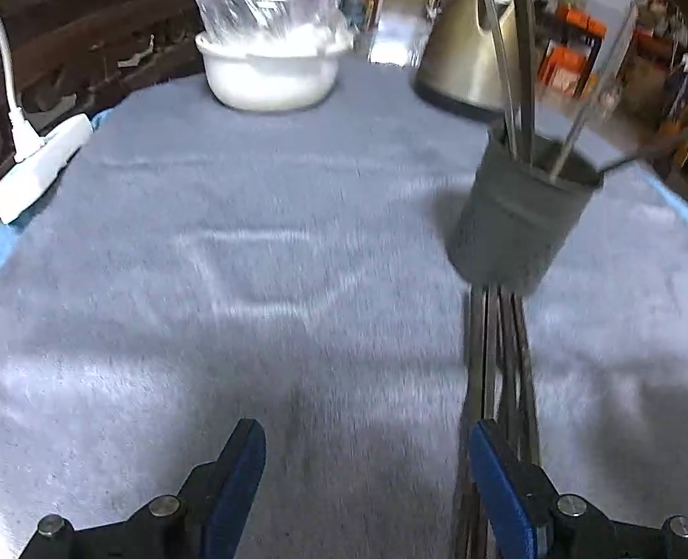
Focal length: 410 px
Q: how far past the holder near (520, 220) is the bowl near (268, 68), depth-wise
[centimeters] Answer in a sentence.
A: The difference in camera distance, the bowl near (268, 68) minus the holder near (520, 220), is 15.3 centimeters.
Q: how far past pixel (386, 115) is pixel (586, 28), depth-wise
[centimeters] Answer in a sentence.
A: The difference in camera distance, pixel (586, 28) minus pixel (386, 115), is 230.8 centimeters.
Q: how far past pixel (36, 407) is the desk near (232, 266), depth-wise
[centimeters] Answer in a sentence.
A: The difference in camera distance, the desk near (232, 266) minus pixel (36, 407), is 8.9 centimeters.
Q: How much is the distance from the desk near (232, 266) to pixel (649, 409)? [centimeters] Answer in a sentence.
A: Taking depth into account, the desk near (232, 266) and pixel (649, 409) are 31.1 centimeters apart.
Q: Please tell me the depth of pixel (646, 475) as seen from the camera. [centimeters] Answer in a sentence.
A: From where the picture was taken, pixel (646, 475) is about 18.3 centimeters away.
